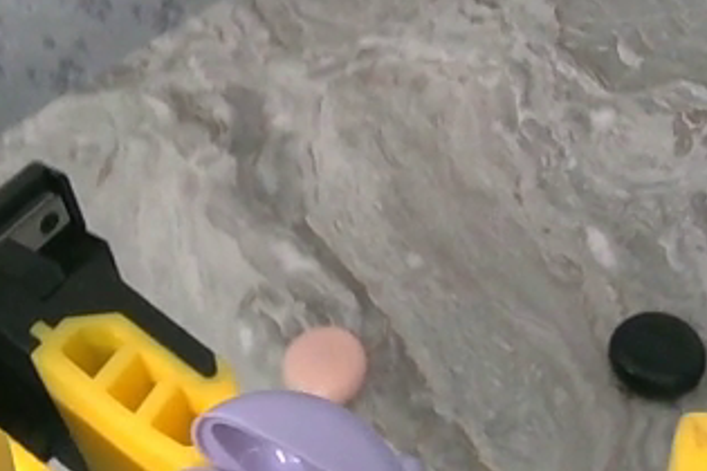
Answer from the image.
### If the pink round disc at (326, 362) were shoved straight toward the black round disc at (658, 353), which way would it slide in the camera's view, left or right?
right

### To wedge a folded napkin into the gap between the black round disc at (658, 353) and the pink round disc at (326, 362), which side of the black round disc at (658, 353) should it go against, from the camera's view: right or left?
left

